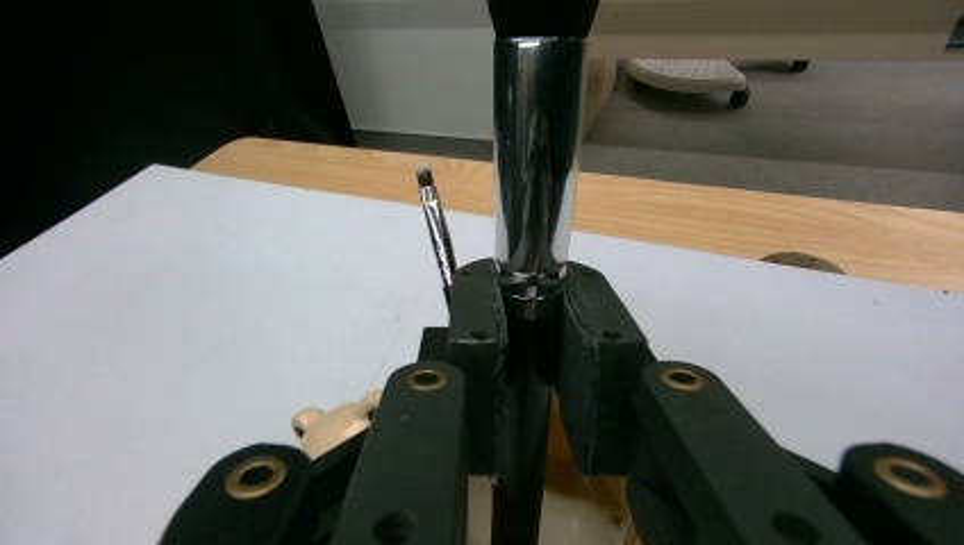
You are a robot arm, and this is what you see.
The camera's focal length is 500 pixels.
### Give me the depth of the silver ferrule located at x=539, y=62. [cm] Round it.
Close to 7 cm.

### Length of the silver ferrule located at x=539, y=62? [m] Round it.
Around 0.04 m, longest side.

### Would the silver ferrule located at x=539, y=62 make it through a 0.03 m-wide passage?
yes

